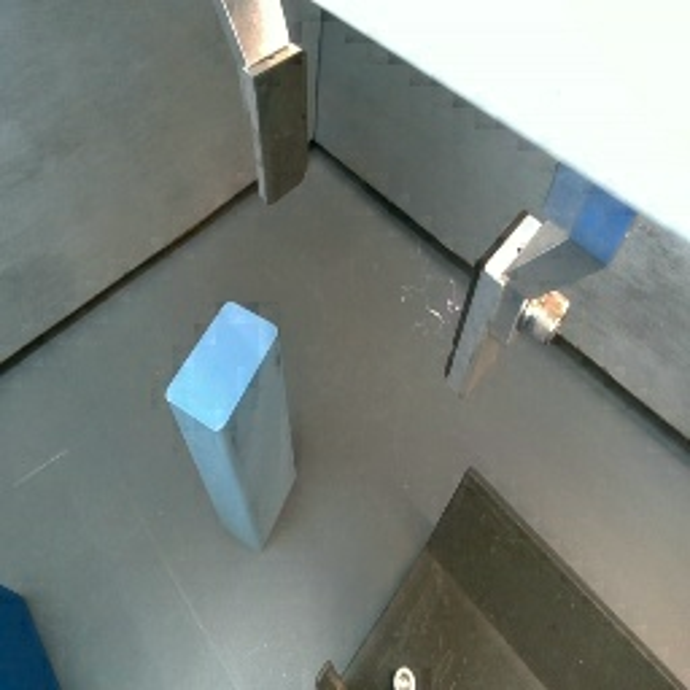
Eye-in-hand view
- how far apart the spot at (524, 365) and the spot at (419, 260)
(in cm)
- 9.8 centimeters
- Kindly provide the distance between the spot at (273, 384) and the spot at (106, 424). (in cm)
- 14.6 centimeters
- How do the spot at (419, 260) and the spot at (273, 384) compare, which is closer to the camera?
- The spot at (273, 384)
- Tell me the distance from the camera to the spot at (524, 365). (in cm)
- 28.4 centimeters
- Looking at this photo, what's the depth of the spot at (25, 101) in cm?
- 27.5 centimeters
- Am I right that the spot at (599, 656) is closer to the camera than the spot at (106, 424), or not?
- Yes
